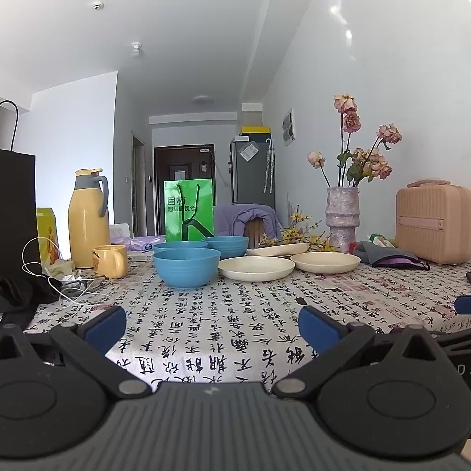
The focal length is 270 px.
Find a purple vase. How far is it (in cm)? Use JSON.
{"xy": [341, 211], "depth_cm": 91.4}
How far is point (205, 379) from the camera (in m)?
0.31
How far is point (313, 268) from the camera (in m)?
0.64
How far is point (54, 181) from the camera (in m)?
2.98
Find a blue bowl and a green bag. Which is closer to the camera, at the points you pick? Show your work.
Blue bowl: at (180, 267), depth ≈ 52.8 cm
Green bag: at (186, 198), depth ≈ 94.8 cm
Depths: 52.8 < 94.8
Answer: blue bowl
